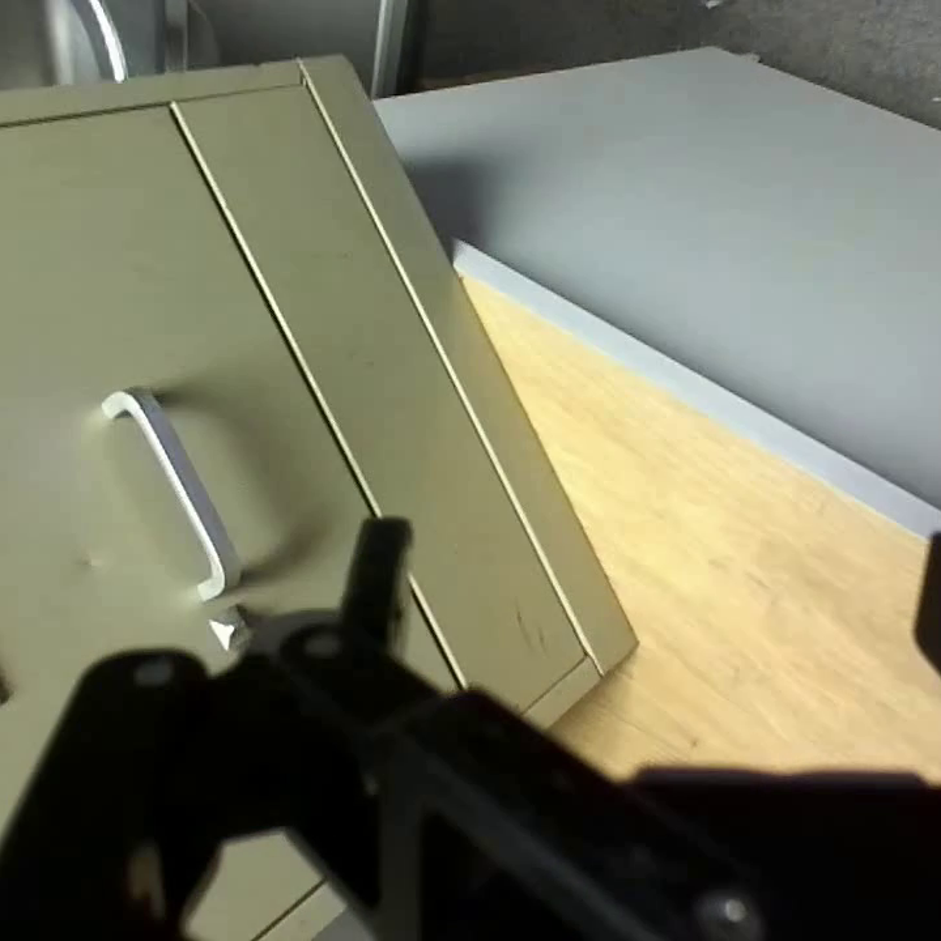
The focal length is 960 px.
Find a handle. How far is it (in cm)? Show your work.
Position in the image: (135, 403)
Opposite edges: (123, 390), (226, 590)
Span in the image = √((226 - 123)² + (590 - 390)²) = 225 px
Physical span ≈ 9.3 cm
Depth = focal length × physical span / span in the image = 960 × 9.3 / 225 = 39.7 cm
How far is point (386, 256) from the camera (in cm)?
53.0
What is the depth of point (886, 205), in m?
0.83
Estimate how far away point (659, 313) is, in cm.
57.9
